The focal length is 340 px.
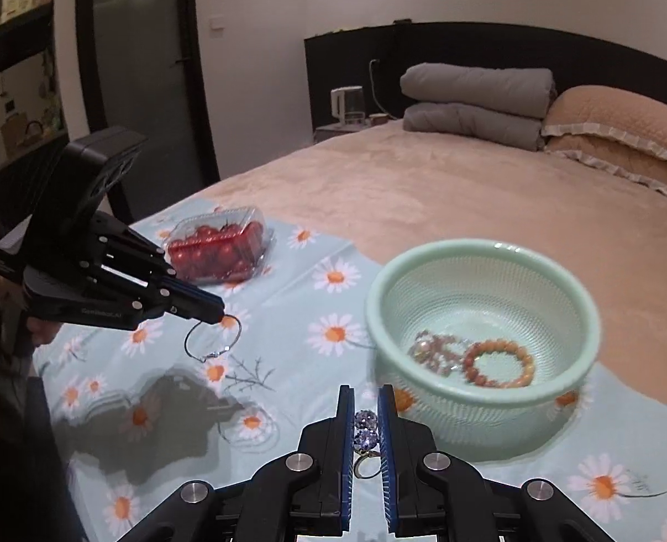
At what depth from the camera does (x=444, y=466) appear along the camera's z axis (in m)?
0.066

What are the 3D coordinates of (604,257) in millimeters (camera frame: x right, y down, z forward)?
(439, -37, 427)

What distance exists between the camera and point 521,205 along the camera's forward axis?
2.000 ft

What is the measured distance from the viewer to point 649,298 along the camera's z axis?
33.3 centimetres

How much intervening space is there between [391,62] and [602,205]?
1552 millimetres

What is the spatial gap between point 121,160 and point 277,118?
2.228 m

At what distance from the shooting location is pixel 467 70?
1.147m

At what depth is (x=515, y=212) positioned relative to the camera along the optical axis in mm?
577

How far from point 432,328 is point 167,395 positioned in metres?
0.288

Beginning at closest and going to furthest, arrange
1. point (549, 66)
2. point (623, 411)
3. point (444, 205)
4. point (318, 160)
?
point (623, 411)
point (444, 205)
point (318, 160)
point (549, 66)

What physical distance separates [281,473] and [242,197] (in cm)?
78.0

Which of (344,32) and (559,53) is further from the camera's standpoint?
(344,32)

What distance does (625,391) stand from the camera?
8.80 inches

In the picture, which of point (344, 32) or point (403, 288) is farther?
point (344, 32)

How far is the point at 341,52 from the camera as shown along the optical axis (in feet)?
6.235

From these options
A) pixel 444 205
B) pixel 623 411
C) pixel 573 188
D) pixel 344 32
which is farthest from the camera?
pixel 344 32

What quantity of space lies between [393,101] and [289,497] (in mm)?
2096

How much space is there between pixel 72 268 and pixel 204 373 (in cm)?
19.0

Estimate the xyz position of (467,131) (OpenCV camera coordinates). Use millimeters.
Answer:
(527, -581, 1229)

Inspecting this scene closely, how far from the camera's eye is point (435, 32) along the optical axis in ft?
4.740

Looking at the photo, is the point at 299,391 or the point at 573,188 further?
the point at 573,188

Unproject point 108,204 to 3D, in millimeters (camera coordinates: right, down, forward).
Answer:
(-1201, -389, 1511)

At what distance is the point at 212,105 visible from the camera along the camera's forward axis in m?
1.775
